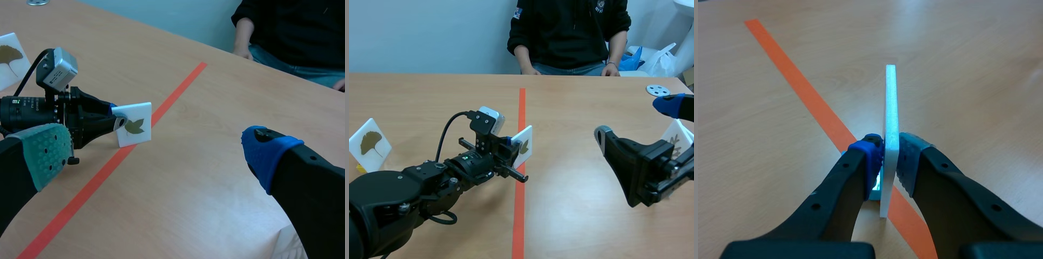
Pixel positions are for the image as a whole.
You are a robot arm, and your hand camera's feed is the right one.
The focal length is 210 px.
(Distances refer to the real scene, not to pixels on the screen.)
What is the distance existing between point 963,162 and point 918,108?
7.3 centimetres

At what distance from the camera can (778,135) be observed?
19.6 cm

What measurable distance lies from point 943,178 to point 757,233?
13.8 cm

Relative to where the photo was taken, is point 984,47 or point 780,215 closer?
point 780,215

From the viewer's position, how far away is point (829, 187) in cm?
7.0

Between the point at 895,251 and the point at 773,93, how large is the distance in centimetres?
19.4

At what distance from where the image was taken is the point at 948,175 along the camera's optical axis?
0.242 ft

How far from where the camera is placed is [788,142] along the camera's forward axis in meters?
0.19

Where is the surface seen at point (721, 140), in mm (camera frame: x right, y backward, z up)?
(-136, -189, -5)

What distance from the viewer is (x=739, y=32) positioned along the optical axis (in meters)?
0.29

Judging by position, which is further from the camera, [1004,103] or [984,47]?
[984,47]

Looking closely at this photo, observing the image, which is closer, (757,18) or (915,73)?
(915,73)

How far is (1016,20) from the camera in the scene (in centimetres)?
39.0

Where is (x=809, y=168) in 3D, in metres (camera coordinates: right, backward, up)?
(-0.053, -0.178, -0.030)

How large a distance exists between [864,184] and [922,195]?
2.6 cm

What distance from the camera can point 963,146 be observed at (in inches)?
8.06

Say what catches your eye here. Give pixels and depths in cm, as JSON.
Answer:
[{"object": "card", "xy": [891, 124], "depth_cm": 9.1}]

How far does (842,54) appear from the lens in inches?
11.10
